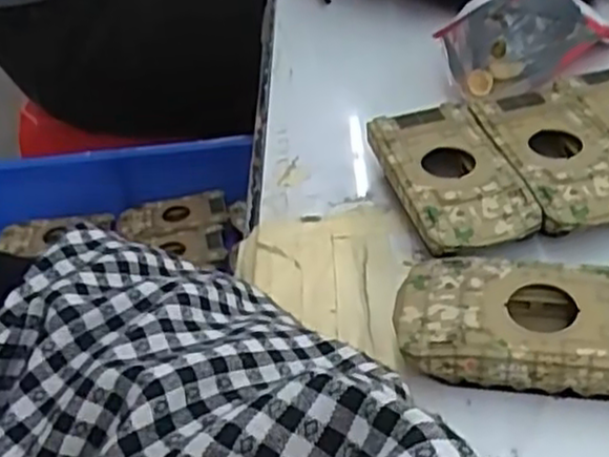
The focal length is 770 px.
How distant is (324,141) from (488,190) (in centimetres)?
22.3

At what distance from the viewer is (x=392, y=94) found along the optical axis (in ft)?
1.801

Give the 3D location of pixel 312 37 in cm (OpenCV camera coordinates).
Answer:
(0.5, -12.6, 50.7)

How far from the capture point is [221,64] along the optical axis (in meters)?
0.854

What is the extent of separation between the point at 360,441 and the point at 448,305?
12.8 centimetres

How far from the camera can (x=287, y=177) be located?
387 millimetres

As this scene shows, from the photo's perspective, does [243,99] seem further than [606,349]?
Yes

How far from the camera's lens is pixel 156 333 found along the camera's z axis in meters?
0.227

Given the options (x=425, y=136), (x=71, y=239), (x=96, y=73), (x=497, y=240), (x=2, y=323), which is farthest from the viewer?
(x=96, y=73)

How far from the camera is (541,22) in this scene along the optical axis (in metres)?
0.480

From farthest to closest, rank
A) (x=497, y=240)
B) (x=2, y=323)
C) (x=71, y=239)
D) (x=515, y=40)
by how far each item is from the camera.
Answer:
1. (x=515, y=40)
2. (x=497, y=240)
3. (x=71, y=239)
4. (x=2, y=323)

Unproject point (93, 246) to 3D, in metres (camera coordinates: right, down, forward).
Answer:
(-0.073, 0.006, 0.276)

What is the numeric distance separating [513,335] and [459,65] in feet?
0.723

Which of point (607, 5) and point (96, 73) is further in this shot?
point (96, 73)

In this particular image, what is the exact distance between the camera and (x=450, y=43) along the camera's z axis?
421 mm

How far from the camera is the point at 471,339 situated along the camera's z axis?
0.860 ft

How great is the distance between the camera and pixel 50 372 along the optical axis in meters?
0.230

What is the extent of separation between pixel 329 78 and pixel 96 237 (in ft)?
0.841

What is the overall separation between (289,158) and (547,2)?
8.39 inches

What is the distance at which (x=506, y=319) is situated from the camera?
0.266 metres

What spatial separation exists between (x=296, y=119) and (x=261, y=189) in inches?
4.91

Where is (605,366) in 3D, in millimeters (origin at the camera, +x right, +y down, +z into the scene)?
(99, 46, 248)
